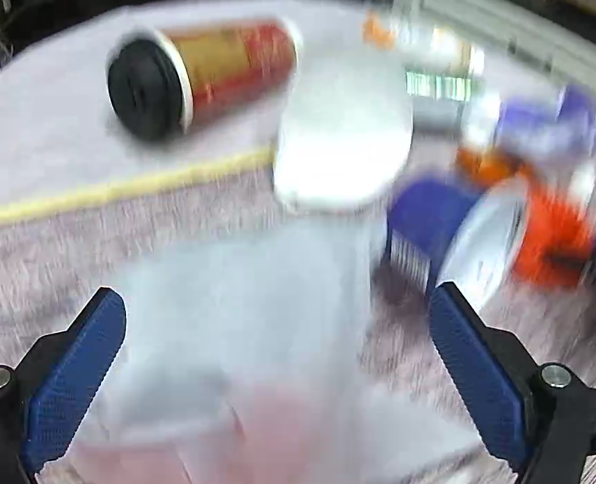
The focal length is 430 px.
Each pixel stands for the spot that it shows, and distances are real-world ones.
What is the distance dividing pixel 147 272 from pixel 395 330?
0.496ft

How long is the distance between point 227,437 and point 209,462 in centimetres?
1.6

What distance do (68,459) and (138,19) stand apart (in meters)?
0.53

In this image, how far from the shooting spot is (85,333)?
0.09 metres

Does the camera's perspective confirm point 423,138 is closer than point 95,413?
No

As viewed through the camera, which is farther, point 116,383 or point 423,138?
point 423,138

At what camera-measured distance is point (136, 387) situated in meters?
0.20

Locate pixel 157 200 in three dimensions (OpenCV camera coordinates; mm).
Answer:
(-99, -27, 288)

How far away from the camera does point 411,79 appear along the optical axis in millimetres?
351

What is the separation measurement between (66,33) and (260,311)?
0.46 meters

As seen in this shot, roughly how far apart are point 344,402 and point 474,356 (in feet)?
0.45

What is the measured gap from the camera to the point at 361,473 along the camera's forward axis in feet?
0.62

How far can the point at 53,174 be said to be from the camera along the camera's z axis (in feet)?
0.95

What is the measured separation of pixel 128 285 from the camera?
0.24 meters

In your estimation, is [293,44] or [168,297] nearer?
[168,297]

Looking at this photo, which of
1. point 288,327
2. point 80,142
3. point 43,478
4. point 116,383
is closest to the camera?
point 43,478

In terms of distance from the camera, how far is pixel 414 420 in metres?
0.21

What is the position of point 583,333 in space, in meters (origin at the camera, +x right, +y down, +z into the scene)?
(0.201, 0.073, 0.251)

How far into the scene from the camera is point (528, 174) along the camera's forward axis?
303 mm

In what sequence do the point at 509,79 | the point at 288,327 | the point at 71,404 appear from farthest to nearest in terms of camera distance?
the point at 509,79
the point at 288,327
the point at 71,404

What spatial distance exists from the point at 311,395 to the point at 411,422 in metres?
0.06

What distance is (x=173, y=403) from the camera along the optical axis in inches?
7.90

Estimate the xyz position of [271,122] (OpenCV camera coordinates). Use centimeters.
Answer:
(-2.3, -10.4, 36.4)
